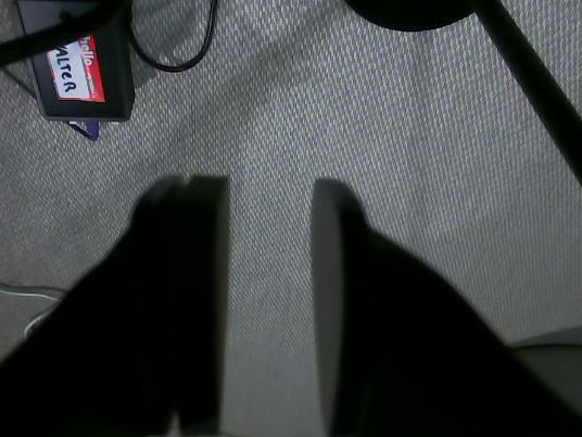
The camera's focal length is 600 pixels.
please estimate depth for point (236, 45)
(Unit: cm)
71 cm.

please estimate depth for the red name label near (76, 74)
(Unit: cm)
61 cm.

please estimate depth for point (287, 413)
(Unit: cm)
128 cm.

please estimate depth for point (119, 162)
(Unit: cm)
81 cm.

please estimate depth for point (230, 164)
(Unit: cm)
82 cm.

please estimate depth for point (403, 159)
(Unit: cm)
85 cm.

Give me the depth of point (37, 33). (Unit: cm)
57 cm.

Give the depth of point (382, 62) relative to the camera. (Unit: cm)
74 cm.

